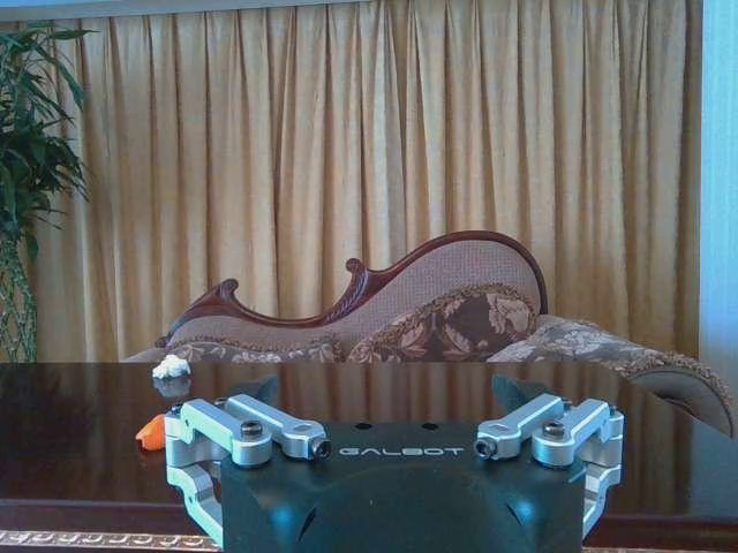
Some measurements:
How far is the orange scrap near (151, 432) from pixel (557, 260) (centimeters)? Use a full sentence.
The estimated distance from pixel (557, 260) to the orange scrap near (151, 432) is 235 cm.
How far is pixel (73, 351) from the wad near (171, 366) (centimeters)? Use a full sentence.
The estimated distance from the wad near (171, 366) to pixel (73, 351) is 237 cm.
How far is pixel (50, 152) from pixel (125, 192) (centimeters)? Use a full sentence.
The estimated distance from pixel (125, 192) to pixel (50, 152) is 60 cm.
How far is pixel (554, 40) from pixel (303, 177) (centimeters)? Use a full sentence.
The estimated distance from pixel (303, 177) to pixel (554, 40) is 153 cm.
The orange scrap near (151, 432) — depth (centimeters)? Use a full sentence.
The range from the camera to the orange scrap near (151, 432) is 46 cm.
